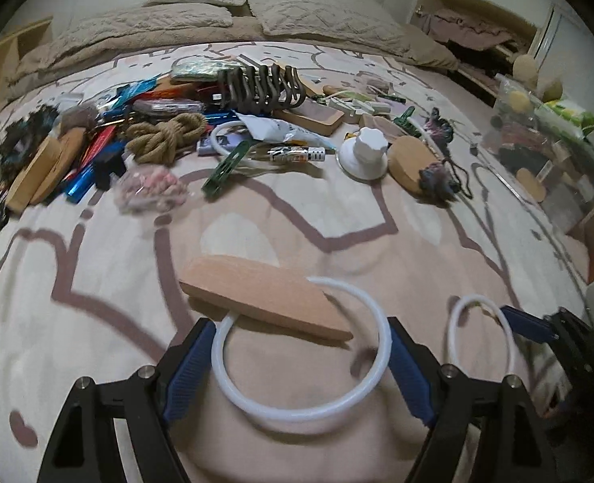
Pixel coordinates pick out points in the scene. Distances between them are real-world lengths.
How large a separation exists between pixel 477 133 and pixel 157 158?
0.71 meters

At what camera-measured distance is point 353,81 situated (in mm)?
441

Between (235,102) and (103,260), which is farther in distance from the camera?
(235,102)

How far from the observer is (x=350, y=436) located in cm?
9.3

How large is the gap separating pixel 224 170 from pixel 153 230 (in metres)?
0.07

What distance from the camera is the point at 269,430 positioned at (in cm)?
9.1

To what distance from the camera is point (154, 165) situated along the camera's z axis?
0.538 ft

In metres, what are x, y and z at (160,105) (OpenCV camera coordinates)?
(-0.142, -0.145, 0.202)

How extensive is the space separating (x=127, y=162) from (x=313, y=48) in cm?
71.0

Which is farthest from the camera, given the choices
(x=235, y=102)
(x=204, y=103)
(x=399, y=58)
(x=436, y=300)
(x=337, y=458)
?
(x=399, y=58)

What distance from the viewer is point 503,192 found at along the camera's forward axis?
0.30 m

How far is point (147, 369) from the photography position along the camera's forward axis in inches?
2.66

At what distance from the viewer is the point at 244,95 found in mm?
228

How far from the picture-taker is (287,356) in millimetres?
116

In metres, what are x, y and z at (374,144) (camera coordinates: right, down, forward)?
(0.069, -0.086, 0.200)

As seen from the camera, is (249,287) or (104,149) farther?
(104,149)

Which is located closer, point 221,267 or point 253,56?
point 221,267

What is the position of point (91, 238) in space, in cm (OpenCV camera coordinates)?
(-15.2, -0.5, 13.6)

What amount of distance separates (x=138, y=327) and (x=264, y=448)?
0.298 feet

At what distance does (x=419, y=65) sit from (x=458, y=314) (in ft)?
3.92

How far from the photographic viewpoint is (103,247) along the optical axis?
0.13m

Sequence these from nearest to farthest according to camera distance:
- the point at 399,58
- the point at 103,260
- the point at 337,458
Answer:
the point at 337,458
the point at 103,260
the point at 399,58

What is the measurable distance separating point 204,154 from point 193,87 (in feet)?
0.46
